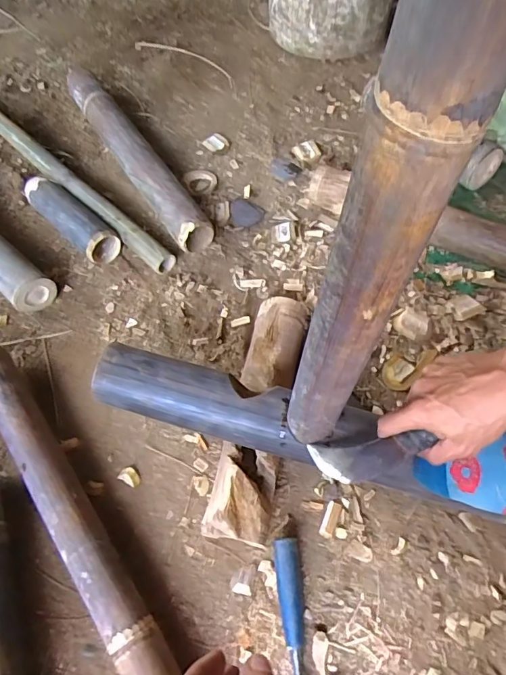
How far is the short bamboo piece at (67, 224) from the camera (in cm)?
79.1
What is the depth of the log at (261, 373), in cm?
59.4
